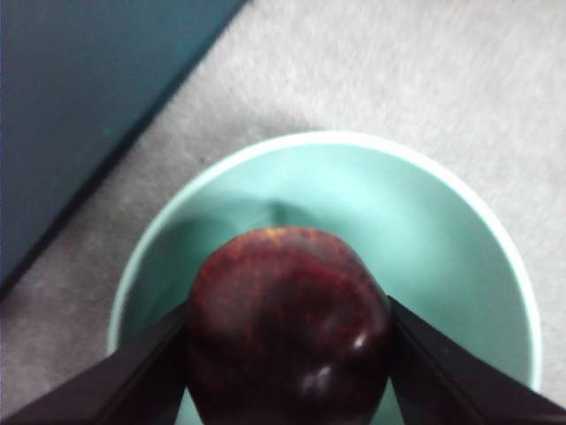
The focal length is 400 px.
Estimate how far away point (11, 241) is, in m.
0.164
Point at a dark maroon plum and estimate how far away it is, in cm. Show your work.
Position in the image: (289, 319)
Opposite edges: (187, 325), (391, 325)
Size in the image = 391 − 187 = 204 px
Real size ≈ 5.1 cm
Depth = focal length × real size ÷ size in the image = 400 × 5.1 ÷ 204 = 10.0 cm
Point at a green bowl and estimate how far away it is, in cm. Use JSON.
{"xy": [429, 239], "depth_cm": 14.7}
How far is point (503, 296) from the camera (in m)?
0.133
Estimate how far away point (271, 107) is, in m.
0.183
